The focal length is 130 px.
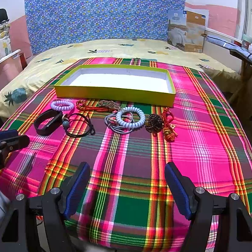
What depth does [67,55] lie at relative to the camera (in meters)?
0.89

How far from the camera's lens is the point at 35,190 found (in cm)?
12.9

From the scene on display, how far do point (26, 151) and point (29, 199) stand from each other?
152mm

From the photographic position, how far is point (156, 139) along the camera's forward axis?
20.5cm

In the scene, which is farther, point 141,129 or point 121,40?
point 121,40

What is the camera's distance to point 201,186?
0.14 m

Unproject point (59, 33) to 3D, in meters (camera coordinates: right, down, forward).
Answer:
(-0.750, -1.064, 1.062)

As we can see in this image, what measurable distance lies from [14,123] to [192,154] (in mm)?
368

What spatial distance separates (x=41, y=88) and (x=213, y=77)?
101.2cm

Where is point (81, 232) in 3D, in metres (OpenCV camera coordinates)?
(-0.049, 0.115, 0.100)

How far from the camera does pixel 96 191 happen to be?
139mm

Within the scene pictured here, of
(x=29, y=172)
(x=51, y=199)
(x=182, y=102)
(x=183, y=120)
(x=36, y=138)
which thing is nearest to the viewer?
(x=51, y=199)

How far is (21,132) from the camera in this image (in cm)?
20.4

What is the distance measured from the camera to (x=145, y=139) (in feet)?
0.67

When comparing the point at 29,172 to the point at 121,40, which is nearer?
the point at 29,172

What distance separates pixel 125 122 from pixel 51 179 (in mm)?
146

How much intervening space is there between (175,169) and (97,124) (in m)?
0.16

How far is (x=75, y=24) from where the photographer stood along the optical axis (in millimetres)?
1047

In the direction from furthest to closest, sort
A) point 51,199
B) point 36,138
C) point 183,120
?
point 183,120 > point 36,138 > point 51,199

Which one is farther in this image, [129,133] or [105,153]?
[129,133]

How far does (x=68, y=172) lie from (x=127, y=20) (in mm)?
1646

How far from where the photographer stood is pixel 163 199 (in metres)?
0.13

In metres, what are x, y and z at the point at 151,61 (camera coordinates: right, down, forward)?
(0.105, -0.272, 0.496)
